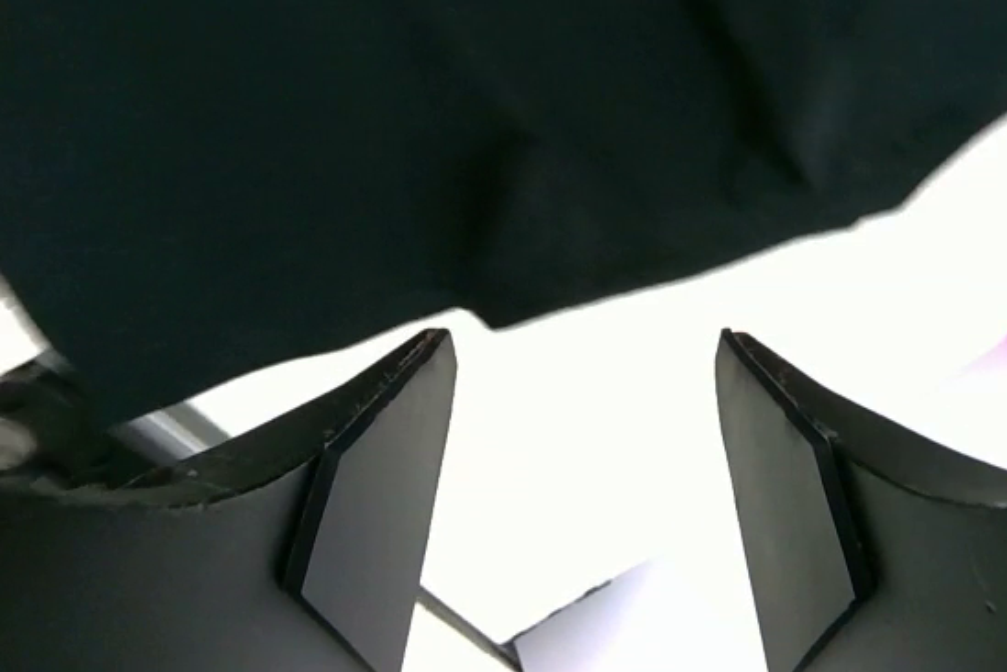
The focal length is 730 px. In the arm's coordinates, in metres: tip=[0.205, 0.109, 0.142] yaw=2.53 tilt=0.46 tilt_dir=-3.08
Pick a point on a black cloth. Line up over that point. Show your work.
Black cloth: pixel (356, 70)
Where the gripper would land: (444, 103)
Error right in the picture ≈ -0.028 m
Error up in the picture ≈ 0.016 m
Picture right, in the arm's axes = (cos(yaw), sin(yaw)) = (cos(2.53), sin(2.53)) = (-0.819, 0.574)
Picture up, in the arm's axes = (-sin(yaw), cos(yaw)) = (-0.574, -0.819)
Move = error right × picture right + error up × picture up = -0.028 × (-0.819, 0.574) + 0.016 × (-0.574, -0.819) = (0.014, -0.029) m
Target = tip + move = (0.205, 0.109) + (0.014, -0.029) = (0.219, 0.080) m
Distance to move = √(0.014² + (-0.029)²) = 0.032 m
Lined up already (within 0.02 m)? 0.032 ≥ 0.02, so no
